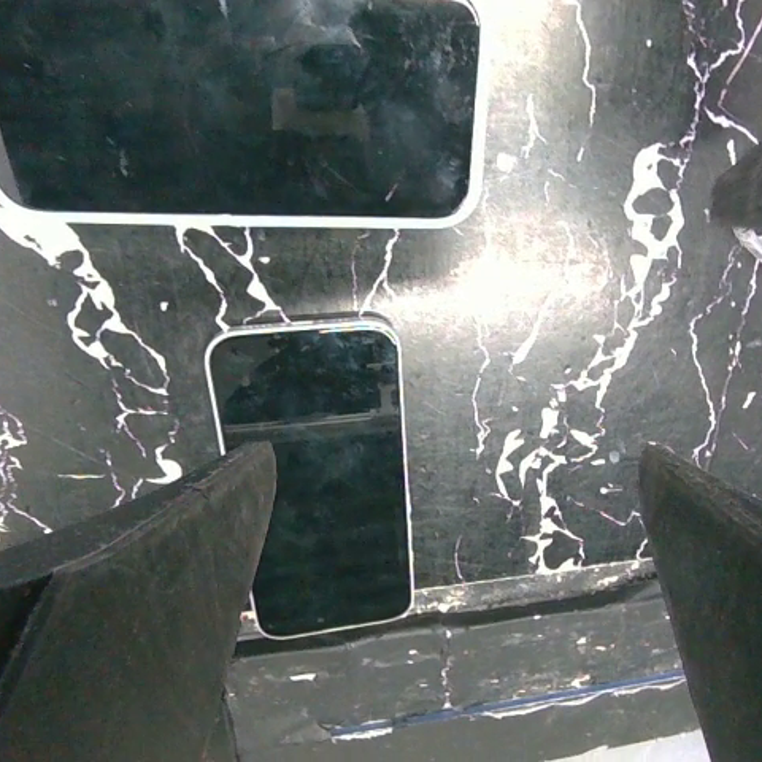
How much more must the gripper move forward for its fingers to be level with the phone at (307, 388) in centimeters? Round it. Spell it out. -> seven centimetres
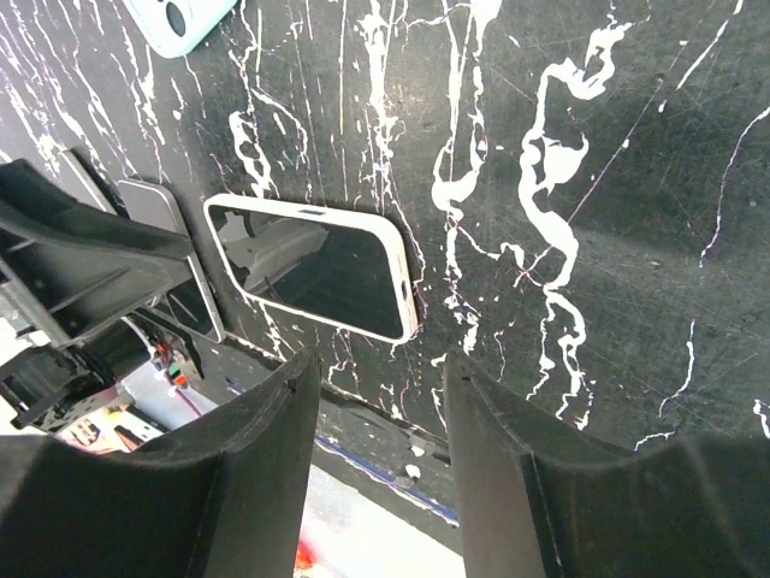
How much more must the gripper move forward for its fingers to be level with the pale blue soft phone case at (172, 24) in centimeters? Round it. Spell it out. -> eighteen centimetres
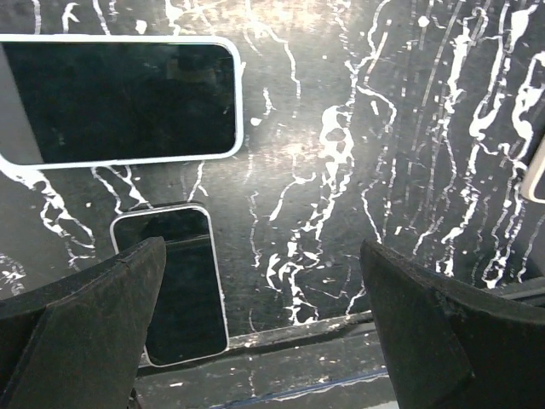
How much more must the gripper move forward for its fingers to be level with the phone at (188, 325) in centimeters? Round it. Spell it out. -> two centimetres
